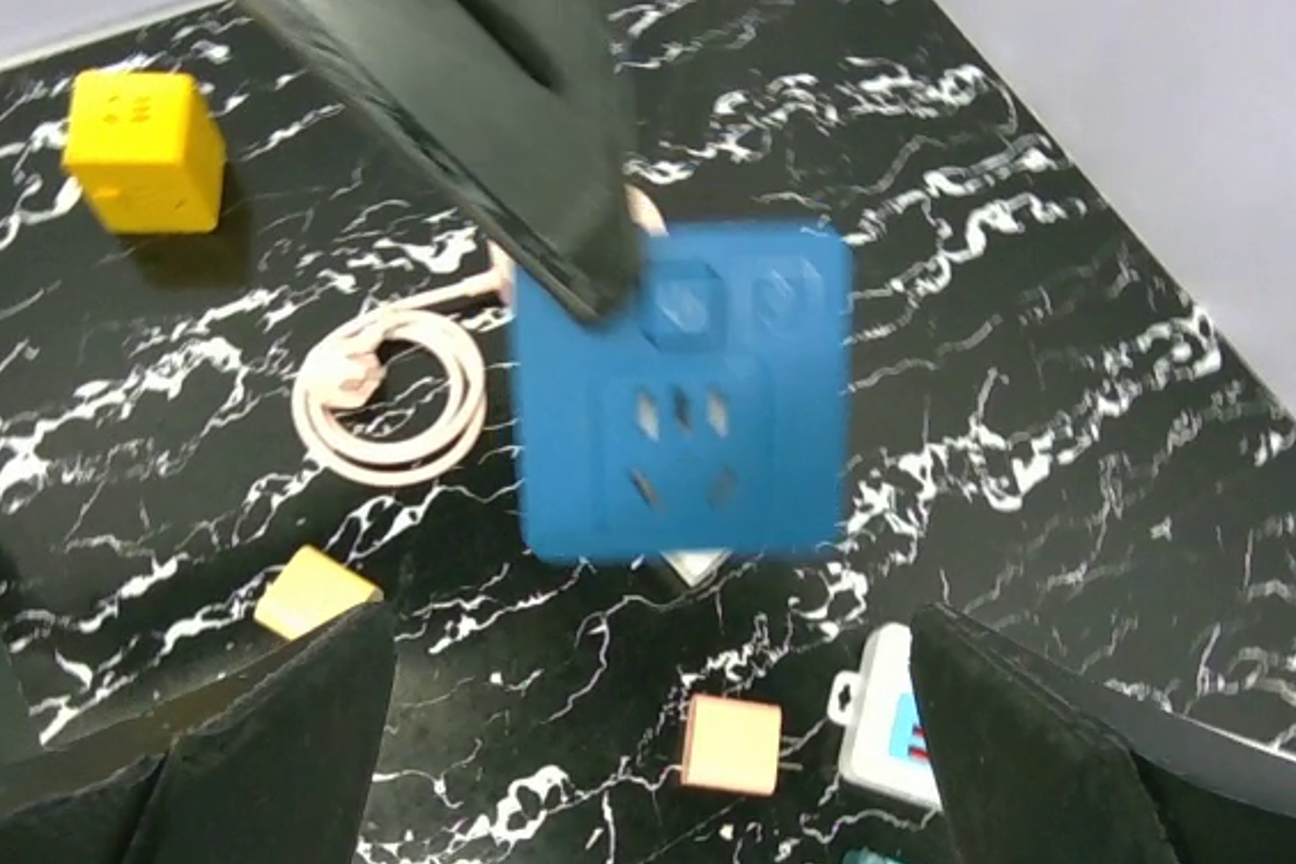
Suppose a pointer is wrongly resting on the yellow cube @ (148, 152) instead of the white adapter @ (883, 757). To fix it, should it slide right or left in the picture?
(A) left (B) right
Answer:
B
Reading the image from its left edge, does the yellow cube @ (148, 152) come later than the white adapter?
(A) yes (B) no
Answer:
B
